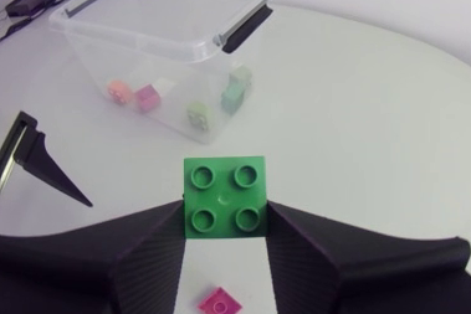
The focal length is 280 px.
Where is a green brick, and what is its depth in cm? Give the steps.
Location: (224, 196)
Opposite edges: (183, 197), (266, 197)
Size in the image = 266 - 183 = 83 px
True size ~ 3.3 cm
Distance = focal length * true size / size in the image = 280 * 3.3 / 83 = 11.1 cm
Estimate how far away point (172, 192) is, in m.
0.343
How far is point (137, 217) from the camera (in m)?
0.078
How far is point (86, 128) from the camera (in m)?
0.422
